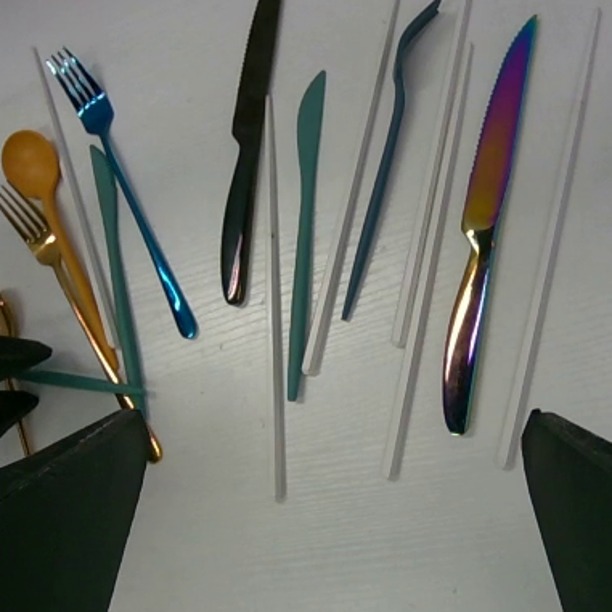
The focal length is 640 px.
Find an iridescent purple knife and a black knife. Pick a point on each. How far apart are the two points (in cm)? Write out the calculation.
Iridescent purple knife: pixel (497, 132), depth ~ 31.8 cm
Black knife: pixel (252, 114), depth ~ 36.9 cm
Offset across the image ~ 13.2 cm
Depth offset = 36.9 - 31.8 = 5.1 cm
Straight-line distance = sqrt(offset across the image**2 + depth offset**2) = sqrt(13.2**2 + 5.1**2) = 14.2 cm
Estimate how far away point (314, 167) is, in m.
0.355
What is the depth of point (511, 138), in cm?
31.5
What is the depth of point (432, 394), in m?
0.318
